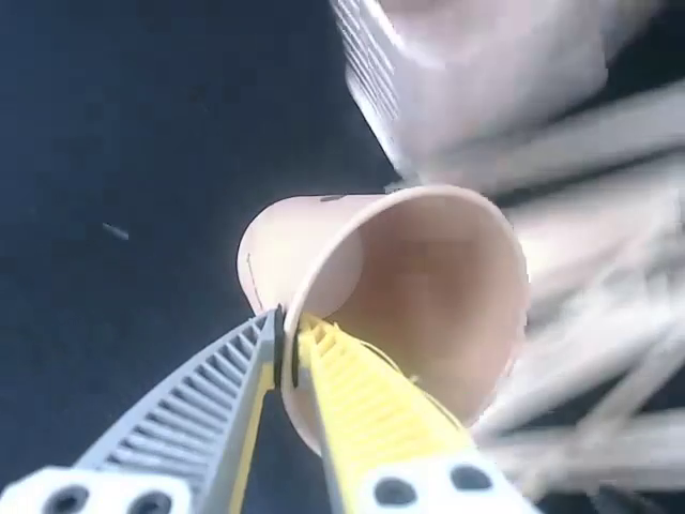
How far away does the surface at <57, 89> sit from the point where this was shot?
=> 38.1 centimetres
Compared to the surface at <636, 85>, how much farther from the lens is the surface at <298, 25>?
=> 4.7 centimetres
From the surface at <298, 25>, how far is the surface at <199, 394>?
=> 31.5 centimetres
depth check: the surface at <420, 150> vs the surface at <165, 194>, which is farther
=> the surface at <165, 194>
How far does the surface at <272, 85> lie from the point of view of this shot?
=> 34.7 centimetres
